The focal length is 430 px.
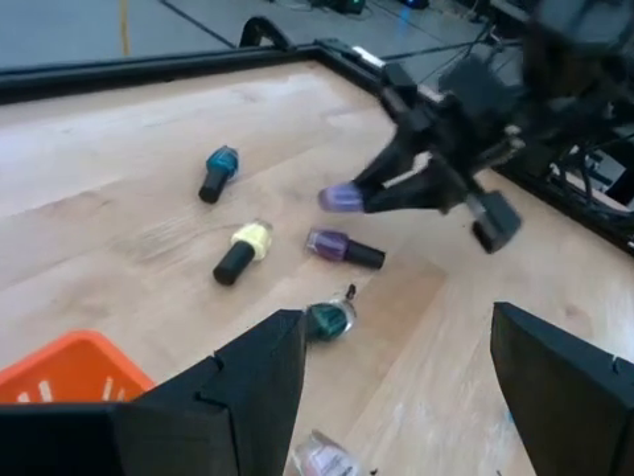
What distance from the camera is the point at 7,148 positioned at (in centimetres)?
31.9

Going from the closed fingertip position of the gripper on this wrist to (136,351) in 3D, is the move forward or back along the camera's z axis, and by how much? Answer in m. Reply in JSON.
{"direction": "forward", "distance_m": 0.127}

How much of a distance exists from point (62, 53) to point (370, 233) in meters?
2.331

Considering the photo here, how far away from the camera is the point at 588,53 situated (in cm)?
26.6

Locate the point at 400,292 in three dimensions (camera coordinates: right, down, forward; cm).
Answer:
(6.7, 4.3, 33.3)

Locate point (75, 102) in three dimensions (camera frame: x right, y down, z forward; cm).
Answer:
(-20.6, -11.6, 38.7)

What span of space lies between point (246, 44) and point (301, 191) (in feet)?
1.138

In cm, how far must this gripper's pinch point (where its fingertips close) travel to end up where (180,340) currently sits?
17.3

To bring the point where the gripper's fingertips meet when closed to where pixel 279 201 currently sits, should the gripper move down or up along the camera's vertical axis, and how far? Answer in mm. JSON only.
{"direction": "up", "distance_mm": 51}

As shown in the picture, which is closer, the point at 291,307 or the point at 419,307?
the point at 291,307

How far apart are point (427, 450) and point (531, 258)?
276mm

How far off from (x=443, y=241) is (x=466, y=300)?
0.074m

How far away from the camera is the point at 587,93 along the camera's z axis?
12.32 inches

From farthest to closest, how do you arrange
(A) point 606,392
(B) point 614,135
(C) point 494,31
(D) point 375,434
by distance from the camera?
(C) point 494,31
(B) point 614,135
(D) point 375,434
(A) point 606,392

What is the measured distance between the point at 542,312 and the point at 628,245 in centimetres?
25.2

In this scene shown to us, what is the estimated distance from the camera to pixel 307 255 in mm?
332

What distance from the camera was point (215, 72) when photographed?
0.517m

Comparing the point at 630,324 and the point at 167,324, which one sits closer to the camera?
the point at 167,324

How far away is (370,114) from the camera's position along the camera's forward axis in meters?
0.585

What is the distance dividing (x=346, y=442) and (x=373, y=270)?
144 mm

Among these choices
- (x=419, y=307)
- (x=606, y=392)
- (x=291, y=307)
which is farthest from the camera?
(x=419, y=307)

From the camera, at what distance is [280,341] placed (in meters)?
0.081

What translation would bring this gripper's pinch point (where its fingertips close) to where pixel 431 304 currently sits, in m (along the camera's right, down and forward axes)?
(0.070, 0.033, 0.225)

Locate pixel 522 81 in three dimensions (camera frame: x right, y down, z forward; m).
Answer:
(0.157, -0.120, 0.313)

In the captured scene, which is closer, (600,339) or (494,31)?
(600,339)

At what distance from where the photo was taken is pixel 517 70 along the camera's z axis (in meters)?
0.311

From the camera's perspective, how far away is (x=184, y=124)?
414 mm
